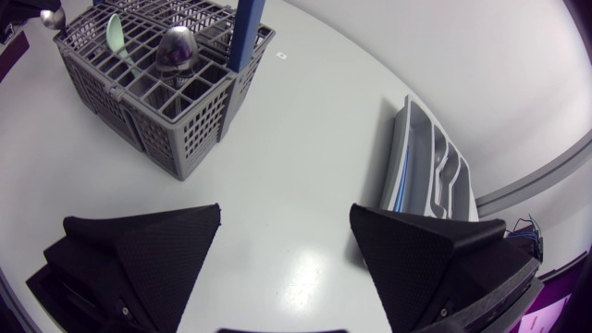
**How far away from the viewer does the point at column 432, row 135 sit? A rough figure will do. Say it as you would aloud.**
Thirty-six centimetres

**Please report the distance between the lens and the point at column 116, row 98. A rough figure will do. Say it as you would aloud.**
Ten centimetres

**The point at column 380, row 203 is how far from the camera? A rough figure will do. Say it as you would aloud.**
Thirty centimetres

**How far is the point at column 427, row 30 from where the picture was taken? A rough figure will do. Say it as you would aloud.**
Forty centimetres

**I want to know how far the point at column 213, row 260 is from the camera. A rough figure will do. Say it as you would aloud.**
Nineteen centimetres

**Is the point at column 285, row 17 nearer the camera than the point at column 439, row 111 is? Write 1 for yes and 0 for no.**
1

